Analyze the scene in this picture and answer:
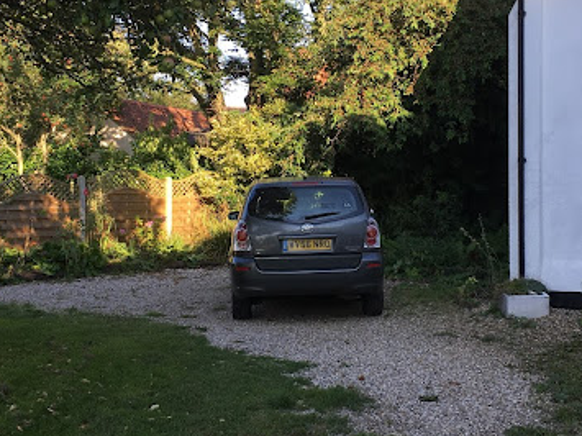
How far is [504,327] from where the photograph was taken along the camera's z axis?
28.8ft

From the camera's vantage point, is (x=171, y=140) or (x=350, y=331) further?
(x=171, y=140)

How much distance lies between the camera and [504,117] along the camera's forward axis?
47.1 feet

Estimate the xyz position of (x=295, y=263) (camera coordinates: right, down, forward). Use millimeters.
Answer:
(64, 521, 8951)

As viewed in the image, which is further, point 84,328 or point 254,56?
point 254,56

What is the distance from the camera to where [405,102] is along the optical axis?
14.3m

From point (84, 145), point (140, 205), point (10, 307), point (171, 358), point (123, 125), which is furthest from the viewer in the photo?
point (123, 125)

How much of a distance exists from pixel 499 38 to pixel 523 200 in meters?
4.74

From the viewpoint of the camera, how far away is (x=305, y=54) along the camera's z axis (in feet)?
49.0

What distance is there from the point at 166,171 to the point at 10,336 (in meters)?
10.8

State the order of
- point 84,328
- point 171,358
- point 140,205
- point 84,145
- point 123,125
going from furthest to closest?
1. point 123,125
2. point 84,145
3. point 140,205
4. point 84,328
5. point 171,358

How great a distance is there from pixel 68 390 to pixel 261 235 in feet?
11.4

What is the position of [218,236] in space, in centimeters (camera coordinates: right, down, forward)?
(-149, 38, 1594)

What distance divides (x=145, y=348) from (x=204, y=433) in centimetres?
264

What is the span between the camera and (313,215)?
9084mm

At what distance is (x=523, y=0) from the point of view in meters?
9.63

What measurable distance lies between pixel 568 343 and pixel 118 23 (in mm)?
5517

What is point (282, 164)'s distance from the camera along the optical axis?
601 inches

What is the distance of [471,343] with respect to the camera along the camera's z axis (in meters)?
8.02

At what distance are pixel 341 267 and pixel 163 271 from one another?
616 cm

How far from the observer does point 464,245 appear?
44.5 ft

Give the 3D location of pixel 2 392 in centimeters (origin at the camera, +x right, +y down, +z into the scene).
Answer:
(-210, 127, 575)
